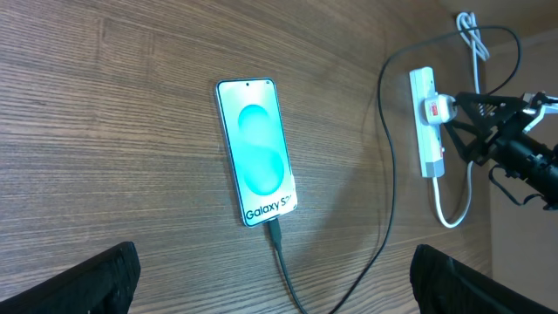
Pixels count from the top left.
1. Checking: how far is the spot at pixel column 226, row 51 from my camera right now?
0.280 m
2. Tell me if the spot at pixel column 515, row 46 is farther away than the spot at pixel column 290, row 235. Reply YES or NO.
YES
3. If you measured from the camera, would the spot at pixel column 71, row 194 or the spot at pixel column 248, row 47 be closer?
The spot at pixel column 71, row 194
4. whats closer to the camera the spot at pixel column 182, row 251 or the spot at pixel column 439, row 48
The spot at pixel column 182, row 251
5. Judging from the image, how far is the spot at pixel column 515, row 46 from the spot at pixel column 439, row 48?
0.338 m
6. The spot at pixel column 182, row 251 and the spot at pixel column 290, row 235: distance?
0.124 m
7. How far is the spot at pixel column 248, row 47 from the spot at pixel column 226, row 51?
0.028 m
